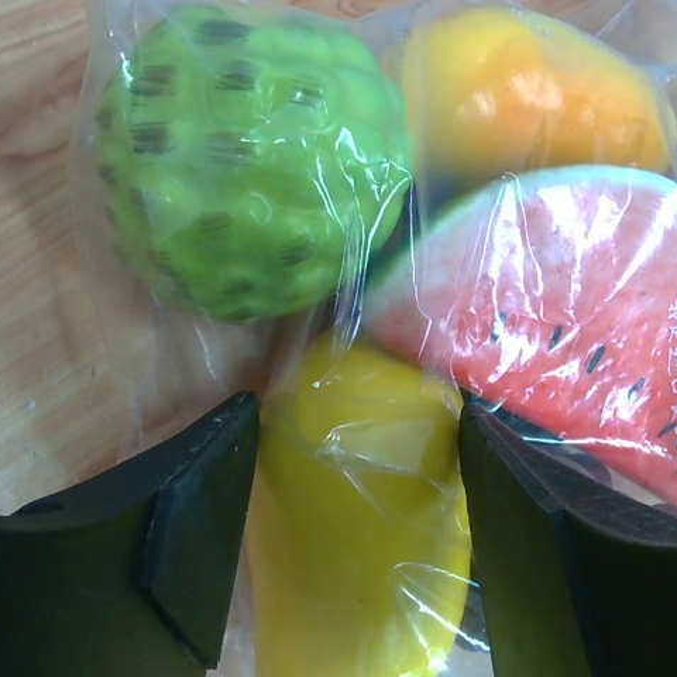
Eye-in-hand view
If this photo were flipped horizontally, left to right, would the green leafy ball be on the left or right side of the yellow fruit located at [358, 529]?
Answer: right
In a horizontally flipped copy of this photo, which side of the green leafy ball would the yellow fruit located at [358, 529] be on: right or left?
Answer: left
